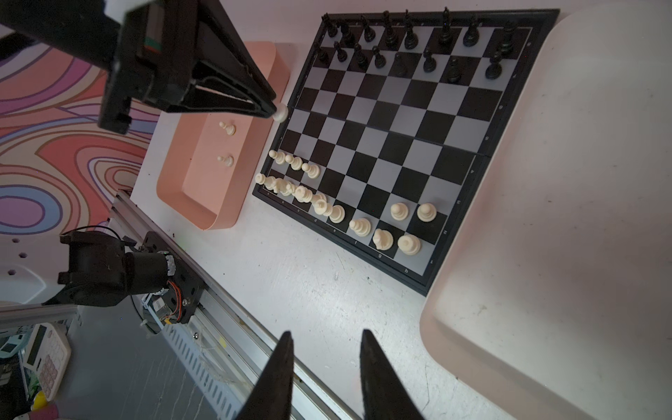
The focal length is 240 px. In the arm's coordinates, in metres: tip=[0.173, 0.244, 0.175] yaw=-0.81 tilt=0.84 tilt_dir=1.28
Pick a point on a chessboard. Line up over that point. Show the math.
Chessboard: at (402, 104)
Spot straight below the gripper: (401, 298)
Offset right in the image: about 0.020 m
Offset up in the image: about 0.184 m
Image right, in the arm's axes = (cos(yaw), sin(yaw)) = (cos(-0.81), sin(-0.81)) = (0.689, -0.724)
Image up, in the arm's axes = (-sin(yaw), cos(yaw)) = (0.724, 0.689)
Move = offset right * image right + offset up * image up = 0.020 * (0.689, -0.724) + 0.184 * (0.724, 0.689) = (0.147, 0.112) m
Target = tip + move = (0.173, 0.244) + (0.147, 0.112) = (0.320, 0.356) m
Length of the move = sqrt(0.147^2 + 0.112^2) = 0.185 m
Lined up before the move (within 0.02 m)? 0.185 >= 0.02, so no
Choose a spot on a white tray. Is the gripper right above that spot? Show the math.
White tray: at (547, 318)
Spot straight below the gripper: (401, 298)
Offset right in the image: about 0.108 m
Offset up in the image: about -0.008 m
Image right, in the arm's axes = (cos(yaw), sin(yaw)) = (cos(-0.81), sin(-0.81)) = (0.689, -0.724)
Image up, in the arm's axes = (-sin(yaw), cos(yaw)) = (0.724, 0.689)
Move = offset right * image right + offset up * image up = 0.108 * (0.689, -0.724) + (-0.008) * (0.724, 0.689) = (0.069, -0.084) m
Target = tip + move = (0.173, 0.244) + (0.069, -0.084) = (0.242, 0.160) m
Length of the move = sqrt(0.069^2 + (-0.084)^2) = 0.109 m
Lined up (within 0.02 m)? 0.109 >= 0.02, so no
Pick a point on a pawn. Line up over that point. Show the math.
Pawn: at (430, 62)
Spot straight below the gripper: (401, 298)
Offset right in the image: about 0.051 m
Offset up in the image: about 0.211 m
Image right, in the arm's axes = (cos(yaw), sin(yaw)) = (cos(-0.81), sin(-0.81)) = (0.689, -0.724)
Image up, in the arm's axes = (-sin(yaw), cos(yaw)) = (0.724, 0.689)
Move = offset right * image right + offset up * image up = 0.051 * (0.689, -0.724) + 0.211 * (0.724, 0.689) = (0.188, 0.108) m
Target = tip + move = (0.173, 0.244) + (0.188, 0.108) = (0.361, 0.352) m
Length of the move = sqrt(0.188^2 + 0.108^2) = 0.217 m
Lined up before the move (within 0.02 m)? 0.217 >= 0.02, so no
